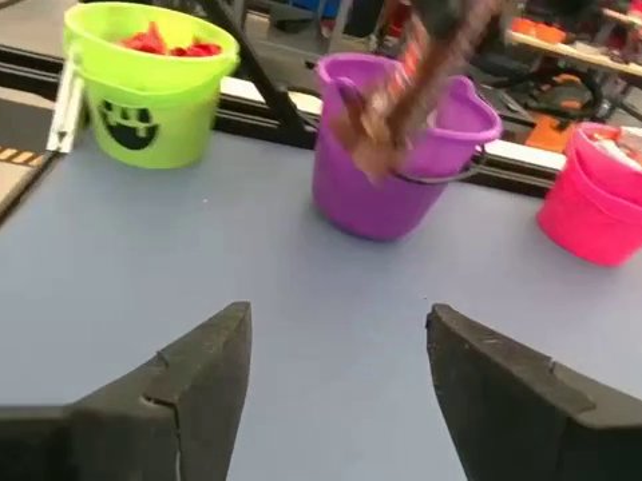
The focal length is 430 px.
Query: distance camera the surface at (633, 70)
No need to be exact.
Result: 284 cm
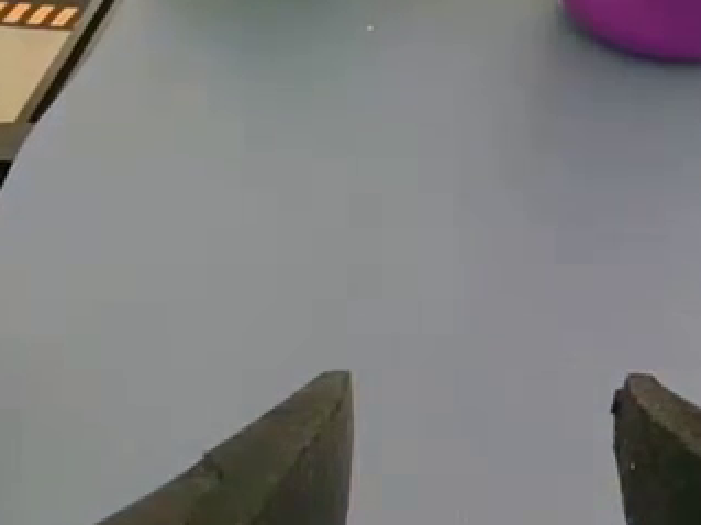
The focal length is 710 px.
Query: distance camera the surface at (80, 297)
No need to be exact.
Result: 28 cm
